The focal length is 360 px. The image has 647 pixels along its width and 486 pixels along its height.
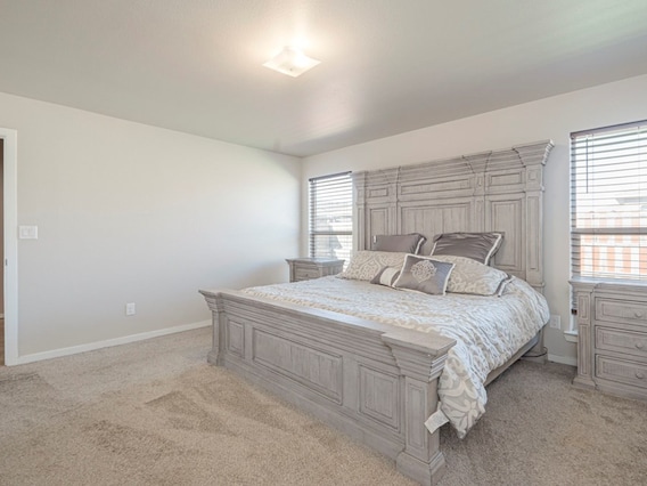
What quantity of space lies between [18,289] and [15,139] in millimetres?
1271

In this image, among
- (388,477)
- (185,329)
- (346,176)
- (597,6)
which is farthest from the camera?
(346,176)

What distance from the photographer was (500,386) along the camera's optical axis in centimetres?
264

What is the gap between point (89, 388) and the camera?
2510mm

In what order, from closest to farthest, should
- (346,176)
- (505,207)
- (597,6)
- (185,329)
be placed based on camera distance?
(597,6), (505,207), (185,329), (346,176)

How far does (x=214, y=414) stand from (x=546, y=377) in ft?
8.05

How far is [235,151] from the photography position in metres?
4.54

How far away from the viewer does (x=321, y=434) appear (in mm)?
1965

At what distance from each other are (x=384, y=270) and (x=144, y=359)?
7.48ft

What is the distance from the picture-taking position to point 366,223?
14.5ft

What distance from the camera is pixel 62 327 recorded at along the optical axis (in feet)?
10.6

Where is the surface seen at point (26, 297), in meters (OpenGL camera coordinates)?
(-2.59, -0.47, -3.04)

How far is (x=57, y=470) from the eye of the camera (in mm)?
1637

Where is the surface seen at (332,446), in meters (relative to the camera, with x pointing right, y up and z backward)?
(0.04, -1.05, -1.85)

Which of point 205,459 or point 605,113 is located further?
point 605,113

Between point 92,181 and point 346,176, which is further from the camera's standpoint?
point 346,176

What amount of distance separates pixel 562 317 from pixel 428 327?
1.98 metres

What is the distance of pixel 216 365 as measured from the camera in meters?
2.92

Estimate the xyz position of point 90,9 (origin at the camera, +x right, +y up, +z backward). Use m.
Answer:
(-1.23, 1.23, -1.85)

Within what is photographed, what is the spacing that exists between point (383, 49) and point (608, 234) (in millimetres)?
2323

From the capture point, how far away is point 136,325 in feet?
12.2

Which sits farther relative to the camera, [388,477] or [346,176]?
[346,176]

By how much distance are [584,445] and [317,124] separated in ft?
10.9
